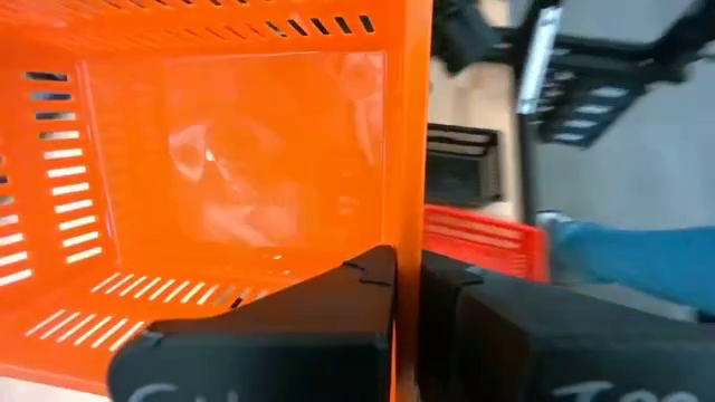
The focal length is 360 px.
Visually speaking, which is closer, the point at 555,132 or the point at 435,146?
the point at 435,146

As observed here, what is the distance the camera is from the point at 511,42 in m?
0.650

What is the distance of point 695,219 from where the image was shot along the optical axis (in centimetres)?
132.8

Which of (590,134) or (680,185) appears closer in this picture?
(590,134)

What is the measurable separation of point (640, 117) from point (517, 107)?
4.394 feet

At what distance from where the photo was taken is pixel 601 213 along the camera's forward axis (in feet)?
4.351

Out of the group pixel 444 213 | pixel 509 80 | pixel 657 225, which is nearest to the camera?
pixel 444 213

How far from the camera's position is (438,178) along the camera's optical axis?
0.526 m

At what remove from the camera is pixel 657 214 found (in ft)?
4.369

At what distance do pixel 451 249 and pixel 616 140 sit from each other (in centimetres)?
140.4

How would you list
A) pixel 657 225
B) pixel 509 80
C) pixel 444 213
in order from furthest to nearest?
pixel 657 225 → pixel 509 80 → pixel 444 213

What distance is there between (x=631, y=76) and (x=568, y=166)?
2.796 ft

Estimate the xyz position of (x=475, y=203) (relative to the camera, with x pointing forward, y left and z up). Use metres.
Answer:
(0.509, -0.162, 0.000)

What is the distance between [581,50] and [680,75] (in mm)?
168

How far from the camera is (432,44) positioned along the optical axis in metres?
0.446

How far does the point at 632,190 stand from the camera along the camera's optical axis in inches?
54.04

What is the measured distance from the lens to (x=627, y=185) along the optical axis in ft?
4.525

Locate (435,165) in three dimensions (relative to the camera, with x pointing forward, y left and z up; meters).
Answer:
(0.536, -0.110, 0.056)

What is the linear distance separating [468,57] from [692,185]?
4.965 ft

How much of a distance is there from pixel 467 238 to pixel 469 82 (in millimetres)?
297

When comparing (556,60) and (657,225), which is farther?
(657,225)

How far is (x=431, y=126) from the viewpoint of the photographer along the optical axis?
527 mm

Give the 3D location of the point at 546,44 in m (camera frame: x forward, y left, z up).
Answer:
(0.575, -0.299, 0.256)
